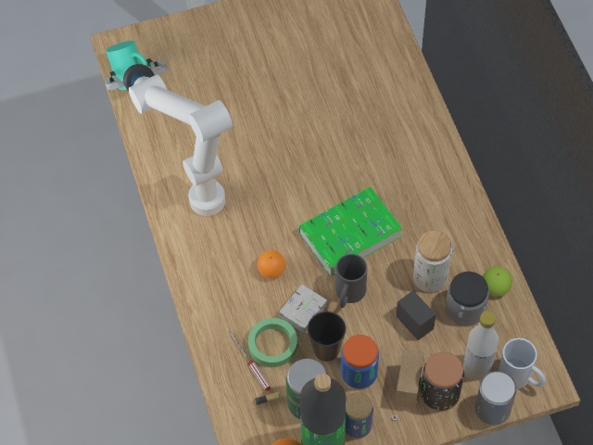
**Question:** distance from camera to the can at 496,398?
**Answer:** 2.91 m

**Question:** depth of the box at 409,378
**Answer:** 2.97 m

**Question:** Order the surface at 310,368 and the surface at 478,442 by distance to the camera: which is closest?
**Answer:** the surface at 310,368

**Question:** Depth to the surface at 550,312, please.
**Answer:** 3.55 m

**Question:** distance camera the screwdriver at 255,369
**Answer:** 3.06 m

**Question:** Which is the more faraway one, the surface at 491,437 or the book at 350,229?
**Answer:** the surface at 491,437

